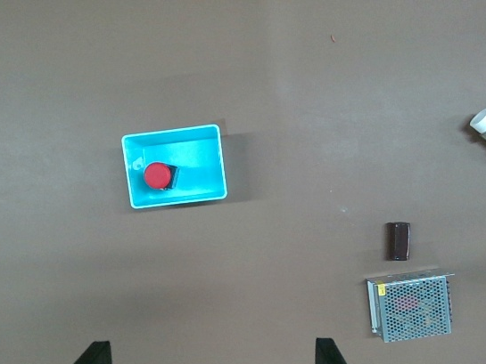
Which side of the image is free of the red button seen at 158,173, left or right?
Right
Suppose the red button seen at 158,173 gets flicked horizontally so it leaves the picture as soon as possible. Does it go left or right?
Left
